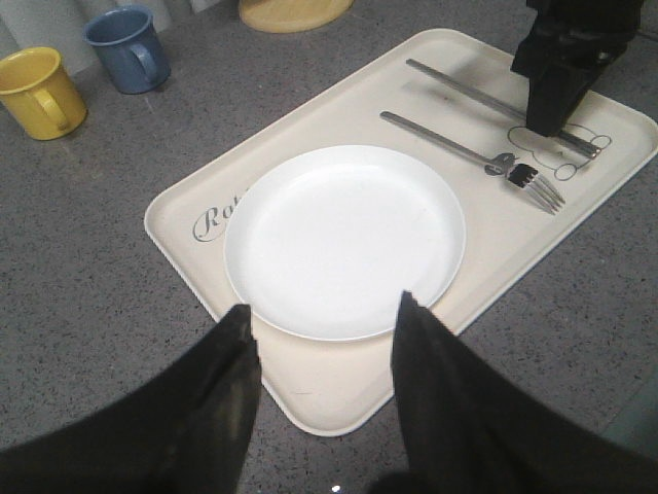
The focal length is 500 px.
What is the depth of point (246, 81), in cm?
55.9
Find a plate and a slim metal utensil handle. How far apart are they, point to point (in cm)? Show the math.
Plate: pixel (348, 226), depth ≈ 40.5 cm
Slim metal utensil handle: pixel (581, 146), depth ≈ 41.9 cm
Difference across the image ≈ 20.4 cm
Depth difference = 41.9 − 40.5 = 1.4 cm
Distance = √(difference across the image² + depth difference²) = √(20.4² + 1.4²) = 20.4 cm
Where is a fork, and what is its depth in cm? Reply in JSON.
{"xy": [519, 174], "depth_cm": 40.2}
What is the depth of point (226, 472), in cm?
8.8
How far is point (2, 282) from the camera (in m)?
0.425
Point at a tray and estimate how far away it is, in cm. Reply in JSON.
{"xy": [330, 385], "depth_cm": 32.9}
